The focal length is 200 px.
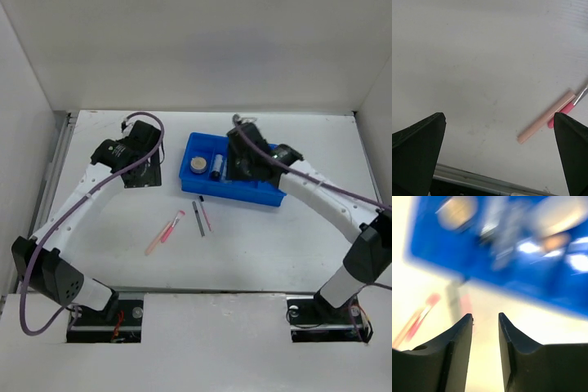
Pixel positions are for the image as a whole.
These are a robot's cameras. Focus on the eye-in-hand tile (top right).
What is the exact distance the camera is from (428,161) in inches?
4.77

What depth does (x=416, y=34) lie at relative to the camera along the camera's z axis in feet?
1.187

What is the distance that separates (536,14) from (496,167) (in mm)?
289

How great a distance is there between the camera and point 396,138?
0.098 meters

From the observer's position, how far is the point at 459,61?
357mm

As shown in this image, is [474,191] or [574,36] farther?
[474,191]

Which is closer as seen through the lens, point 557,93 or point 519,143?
point 557,93

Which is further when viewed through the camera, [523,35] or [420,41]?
[420,41]

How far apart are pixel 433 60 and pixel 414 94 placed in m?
0.081

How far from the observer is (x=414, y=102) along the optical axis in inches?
15.89

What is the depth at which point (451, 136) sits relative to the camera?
405 mm

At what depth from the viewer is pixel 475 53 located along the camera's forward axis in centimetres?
34.6

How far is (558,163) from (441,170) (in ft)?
0.787

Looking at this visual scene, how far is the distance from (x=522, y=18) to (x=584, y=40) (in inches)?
3.98

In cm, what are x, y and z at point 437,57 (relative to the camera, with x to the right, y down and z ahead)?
(-9.3, -7.2, 36.5)

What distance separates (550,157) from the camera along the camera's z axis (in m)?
0.368

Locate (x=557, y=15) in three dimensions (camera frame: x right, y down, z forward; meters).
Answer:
(0.102, -0.125, 0.298)
